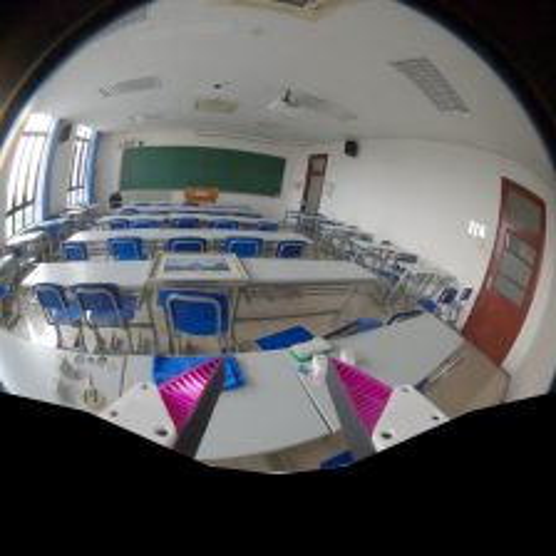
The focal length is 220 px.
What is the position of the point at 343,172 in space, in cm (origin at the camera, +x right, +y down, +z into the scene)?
(179.3, -286.6, 527.5)

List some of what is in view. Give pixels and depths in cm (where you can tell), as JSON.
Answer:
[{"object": "reddish-brown door", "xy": [515, 269]}, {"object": "long green chalkboard", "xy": [204, 170], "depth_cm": 606.1}]

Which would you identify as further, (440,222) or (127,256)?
(440,222)

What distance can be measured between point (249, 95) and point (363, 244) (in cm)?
334.0

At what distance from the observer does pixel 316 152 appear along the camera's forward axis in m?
6.295

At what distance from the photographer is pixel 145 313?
194.7 cm

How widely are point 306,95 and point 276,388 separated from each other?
12.745 ft

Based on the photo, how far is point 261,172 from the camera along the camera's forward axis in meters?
6.903

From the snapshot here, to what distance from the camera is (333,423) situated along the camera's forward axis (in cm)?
52.4

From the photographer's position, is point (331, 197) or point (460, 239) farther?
point (331, 197)

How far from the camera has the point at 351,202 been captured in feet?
16.860

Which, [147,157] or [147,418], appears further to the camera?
[147,157]

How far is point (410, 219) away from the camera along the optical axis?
141.18 inches

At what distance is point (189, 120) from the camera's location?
13.693 feet

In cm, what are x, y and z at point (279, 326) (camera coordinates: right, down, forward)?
(1.1, 53.0, 230.8)

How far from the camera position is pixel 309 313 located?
2.220 metres

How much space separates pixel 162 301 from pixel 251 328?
1235 millimetres

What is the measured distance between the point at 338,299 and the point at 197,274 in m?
2.354
